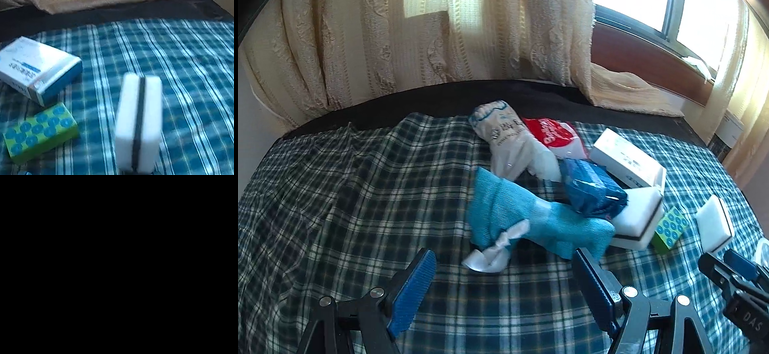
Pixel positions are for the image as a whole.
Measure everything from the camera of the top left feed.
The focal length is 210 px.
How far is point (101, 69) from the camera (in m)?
0.226
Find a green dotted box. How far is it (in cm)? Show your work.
Position in the image: (42, 132)
Opposite edges: (6, 149), (73, 117)
Apparent size = √((73 - 6)² + (149 - 117)²) = 74 px
True size ≈ 6.0 cm
Depth = focal length × true size / apparent size = 210 × 6.0 / 74 = 17.0 cm
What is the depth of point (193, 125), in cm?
16.6
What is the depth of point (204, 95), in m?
0.184
